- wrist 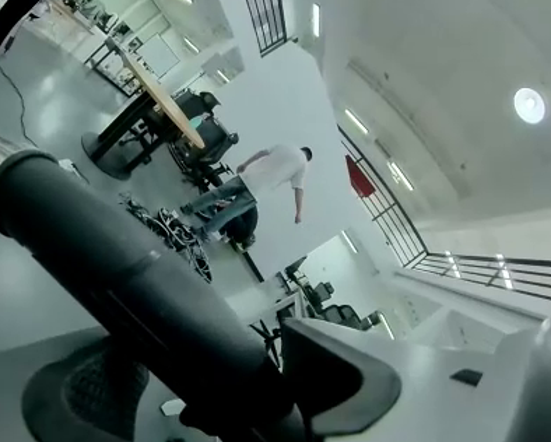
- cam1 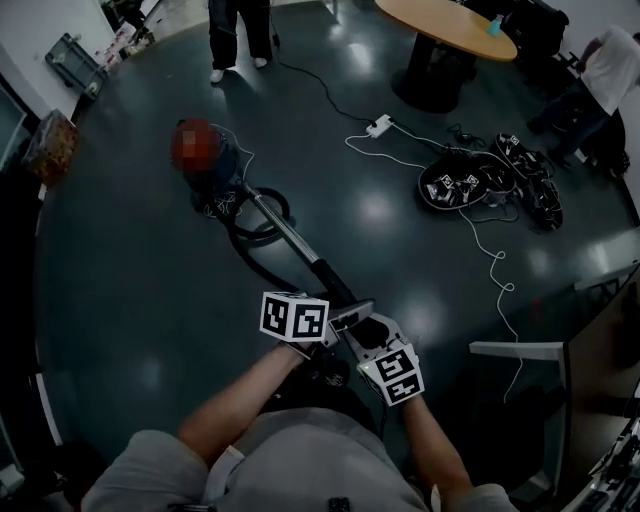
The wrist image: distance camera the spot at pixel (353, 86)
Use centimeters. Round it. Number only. 674
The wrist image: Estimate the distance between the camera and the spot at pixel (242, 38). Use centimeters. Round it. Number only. 358
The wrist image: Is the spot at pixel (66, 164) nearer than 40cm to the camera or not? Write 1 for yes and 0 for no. 0
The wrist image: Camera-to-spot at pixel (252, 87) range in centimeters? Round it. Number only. 403
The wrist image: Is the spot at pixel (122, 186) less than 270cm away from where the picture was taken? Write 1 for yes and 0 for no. 1
